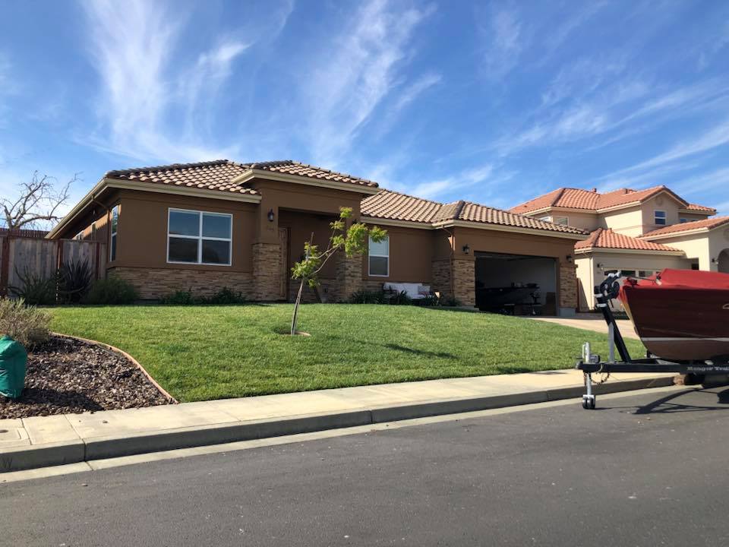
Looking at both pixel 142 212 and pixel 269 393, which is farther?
pixel 142 212

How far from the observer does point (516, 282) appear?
91.0ft

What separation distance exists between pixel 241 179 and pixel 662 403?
13372 mm

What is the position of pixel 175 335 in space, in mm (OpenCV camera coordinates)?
(-3457, 1129, 10648)

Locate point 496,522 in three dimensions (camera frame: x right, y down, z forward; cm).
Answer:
(93, 176, 413)

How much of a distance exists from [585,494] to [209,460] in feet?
11.5

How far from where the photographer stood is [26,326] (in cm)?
906

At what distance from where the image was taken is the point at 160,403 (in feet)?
25.6

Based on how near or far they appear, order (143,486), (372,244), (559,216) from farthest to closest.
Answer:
1. (559,216)
2. (372,244)
3. (143,486)

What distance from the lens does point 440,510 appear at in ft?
14.3

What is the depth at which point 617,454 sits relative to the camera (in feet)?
19.4

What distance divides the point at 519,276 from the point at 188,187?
55.0 ft

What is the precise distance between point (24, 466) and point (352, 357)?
6.04 metres

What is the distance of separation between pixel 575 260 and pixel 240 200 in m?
17.3

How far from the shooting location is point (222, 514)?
4.31m

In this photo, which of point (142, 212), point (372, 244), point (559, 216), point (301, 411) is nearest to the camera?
point (301, 411)

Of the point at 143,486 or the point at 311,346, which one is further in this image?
the point at 311,346

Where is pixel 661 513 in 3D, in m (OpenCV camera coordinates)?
(2.19, 1.77, 4.30)

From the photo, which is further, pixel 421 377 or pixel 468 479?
pixel 421 377

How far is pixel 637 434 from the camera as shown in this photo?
6812mm

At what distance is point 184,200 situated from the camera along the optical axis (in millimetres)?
17094

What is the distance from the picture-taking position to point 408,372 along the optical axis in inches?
401

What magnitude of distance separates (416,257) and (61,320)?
13522 millimetres
